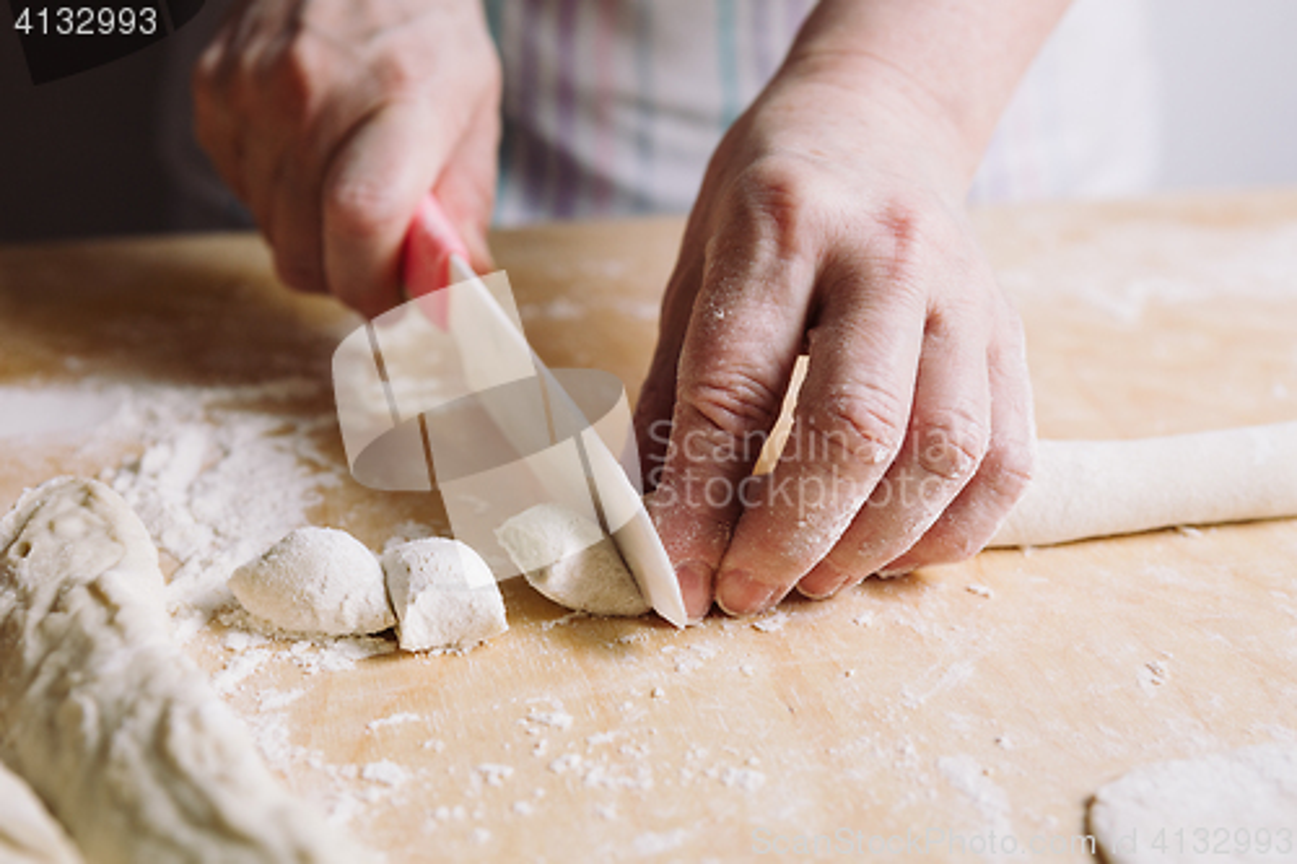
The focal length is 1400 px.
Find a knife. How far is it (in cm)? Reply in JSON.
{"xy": [481, 356], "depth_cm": 39.3}
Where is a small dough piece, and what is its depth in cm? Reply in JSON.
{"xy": [317, 585], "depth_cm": 31.6}
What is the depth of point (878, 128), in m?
0.36
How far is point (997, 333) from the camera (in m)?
0.34
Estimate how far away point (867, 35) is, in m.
0.39
